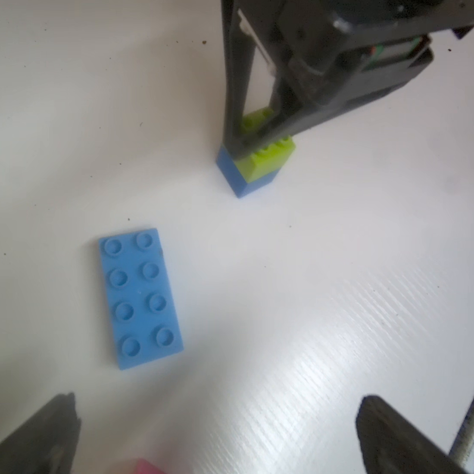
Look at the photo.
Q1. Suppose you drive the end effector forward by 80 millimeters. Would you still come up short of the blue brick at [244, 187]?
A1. Yes

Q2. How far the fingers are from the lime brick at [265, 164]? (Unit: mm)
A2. 133 millimeters

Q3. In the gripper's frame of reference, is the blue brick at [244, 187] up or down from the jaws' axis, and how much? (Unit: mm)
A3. 35 millimeters up

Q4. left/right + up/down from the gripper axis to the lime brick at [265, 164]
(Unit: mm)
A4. 30 millimeters right, then 49 millimeters up

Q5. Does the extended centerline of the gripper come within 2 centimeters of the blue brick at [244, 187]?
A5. No

